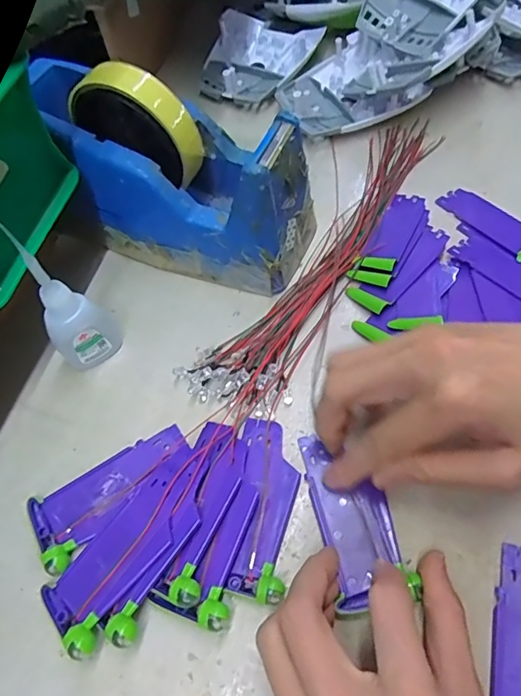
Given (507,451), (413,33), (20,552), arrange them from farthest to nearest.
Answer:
(413,33)
(20,552)
(507,451)

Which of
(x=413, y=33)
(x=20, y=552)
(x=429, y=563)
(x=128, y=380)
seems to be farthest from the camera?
(x=413, y=33)

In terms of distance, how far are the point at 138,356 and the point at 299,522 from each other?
5.64 inches

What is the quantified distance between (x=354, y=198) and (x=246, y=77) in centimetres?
16.9

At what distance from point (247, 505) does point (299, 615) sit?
0.07 meters

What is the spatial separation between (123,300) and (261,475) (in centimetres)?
15.7

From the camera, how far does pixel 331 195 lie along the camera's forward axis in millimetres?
364

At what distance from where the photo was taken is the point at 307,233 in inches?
12.98

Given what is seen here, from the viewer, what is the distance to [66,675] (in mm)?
226

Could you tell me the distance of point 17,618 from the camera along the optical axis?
240 mm

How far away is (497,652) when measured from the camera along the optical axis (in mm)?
217

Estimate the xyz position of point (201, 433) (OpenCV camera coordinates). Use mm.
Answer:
(-34, 49, 278)

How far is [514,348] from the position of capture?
0.695 ft

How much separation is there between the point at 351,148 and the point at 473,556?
305mm

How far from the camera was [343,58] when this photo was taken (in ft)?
1.38

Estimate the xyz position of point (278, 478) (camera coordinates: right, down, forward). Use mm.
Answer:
(10, 70, 258)

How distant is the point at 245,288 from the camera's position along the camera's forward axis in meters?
0.33

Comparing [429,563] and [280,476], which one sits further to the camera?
[280,476]

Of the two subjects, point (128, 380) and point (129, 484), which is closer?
point (129, 484)

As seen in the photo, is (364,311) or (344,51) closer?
(364,311)

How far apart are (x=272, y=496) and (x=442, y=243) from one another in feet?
0.67

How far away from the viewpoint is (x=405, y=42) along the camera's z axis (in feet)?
1.29

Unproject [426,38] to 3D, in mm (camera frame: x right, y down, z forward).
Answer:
(132, -245, 382)
